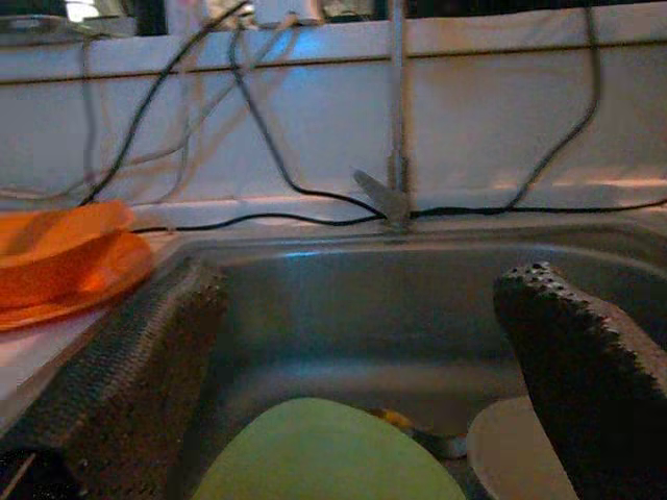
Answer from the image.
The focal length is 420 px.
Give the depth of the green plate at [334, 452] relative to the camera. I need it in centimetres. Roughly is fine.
40 cm
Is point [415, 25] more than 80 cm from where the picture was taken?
no
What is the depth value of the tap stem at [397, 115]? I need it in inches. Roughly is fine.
18 in
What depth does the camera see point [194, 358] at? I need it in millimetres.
80 mm
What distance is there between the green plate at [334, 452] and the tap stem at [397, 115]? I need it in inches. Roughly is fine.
14 in
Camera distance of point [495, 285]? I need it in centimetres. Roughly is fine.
10 cm
